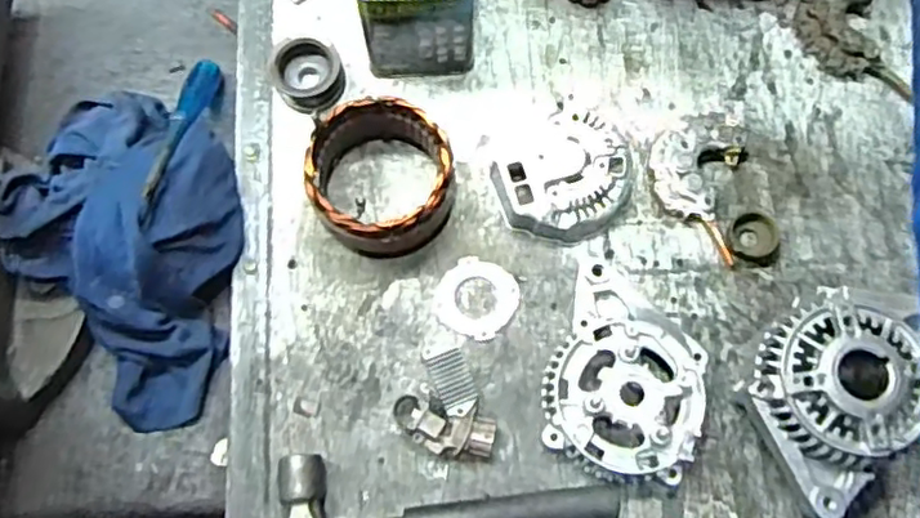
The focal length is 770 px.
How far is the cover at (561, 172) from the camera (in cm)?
63.2
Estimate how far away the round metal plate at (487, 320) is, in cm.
62.0
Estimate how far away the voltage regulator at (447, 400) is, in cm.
58.7
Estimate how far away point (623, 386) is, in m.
0.56
